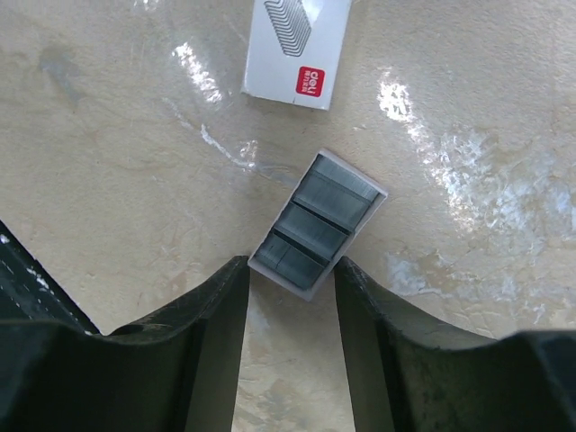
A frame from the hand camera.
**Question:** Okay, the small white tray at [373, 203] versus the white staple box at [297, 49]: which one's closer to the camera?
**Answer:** the white staple box

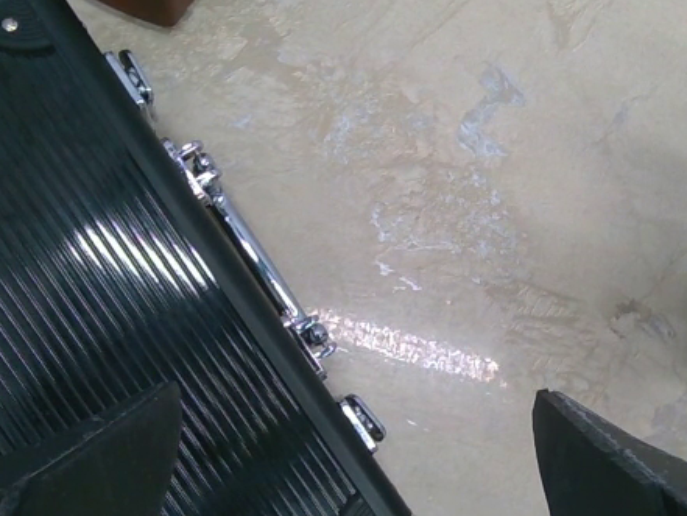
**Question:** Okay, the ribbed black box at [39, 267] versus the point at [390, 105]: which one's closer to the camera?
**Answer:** the ribbed black box at [39, 267]

